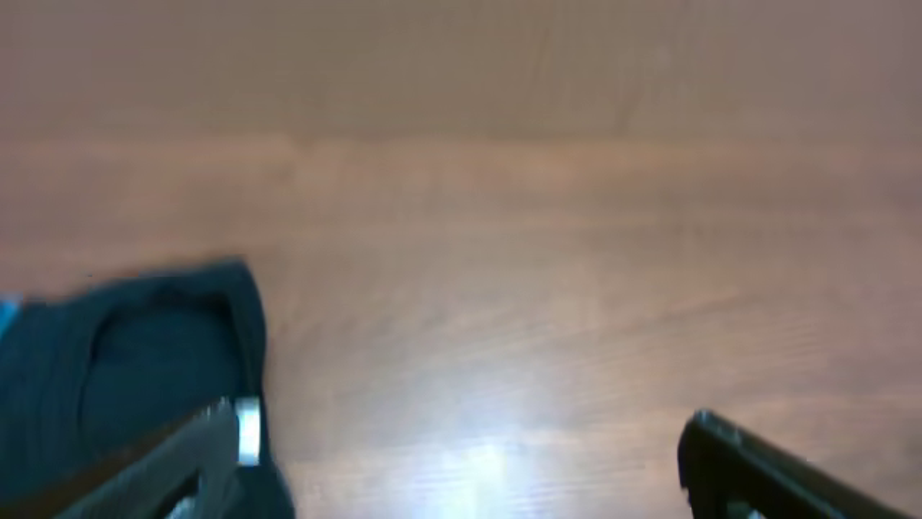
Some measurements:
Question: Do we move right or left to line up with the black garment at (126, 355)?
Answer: Left

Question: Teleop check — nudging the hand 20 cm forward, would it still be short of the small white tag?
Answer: No

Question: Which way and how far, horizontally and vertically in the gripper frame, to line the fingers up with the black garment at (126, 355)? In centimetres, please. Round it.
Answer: 21 cm left; 11 cm down

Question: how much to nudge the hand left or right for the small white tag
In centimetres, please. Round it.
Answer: 14 cm left

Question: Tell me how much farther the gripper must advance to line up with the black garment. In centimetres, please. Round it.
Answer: Roughly 16 cm

